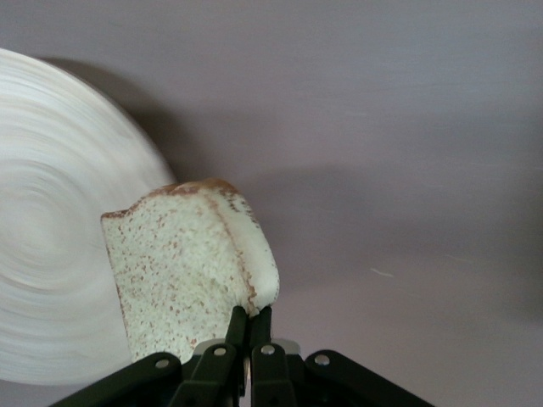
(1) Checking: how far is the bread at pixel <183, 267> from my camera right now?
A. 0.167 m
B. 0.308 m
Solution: A
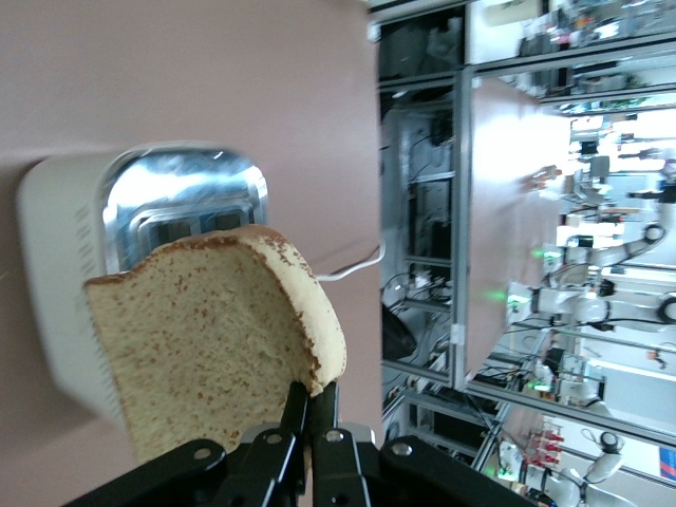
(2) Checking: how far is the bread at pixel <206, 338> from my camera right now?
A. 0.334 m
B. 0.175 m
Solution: B
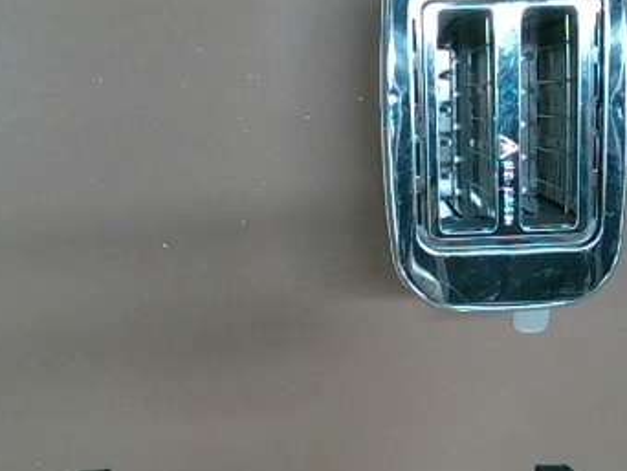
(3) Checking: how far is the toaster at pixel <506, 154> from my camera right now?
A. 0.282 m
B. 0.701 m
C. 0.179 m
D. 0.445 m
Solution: D
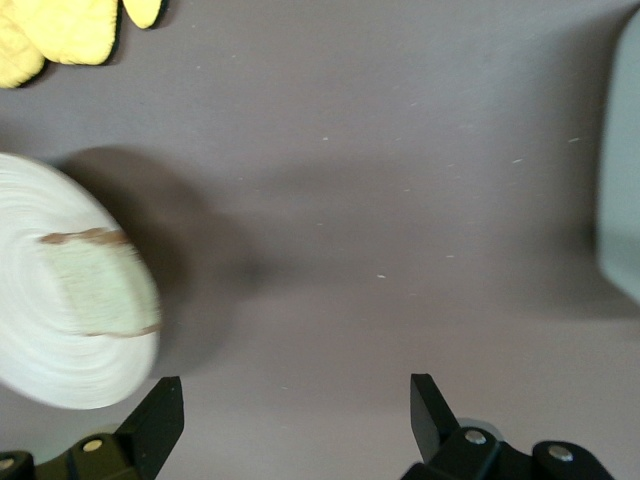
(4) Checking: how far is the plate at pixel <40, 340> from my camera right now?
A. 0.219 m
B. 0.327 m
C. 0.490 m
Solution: C
